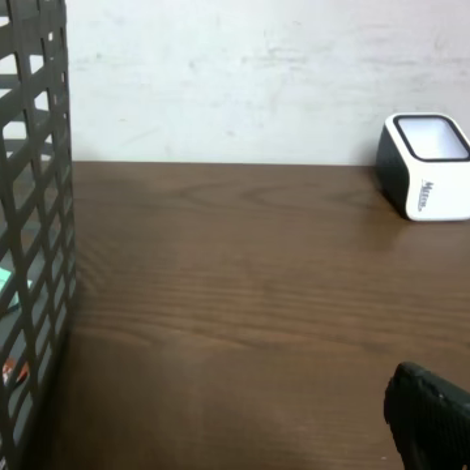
Would the gripper have to move left or right to meet the white barcode scanner at (x=434, y=176)? Answer: right
What forward advance puts the fingertips level with the white barcode scanner at (x=434, y=176), in centimeters? Answer: 35.5
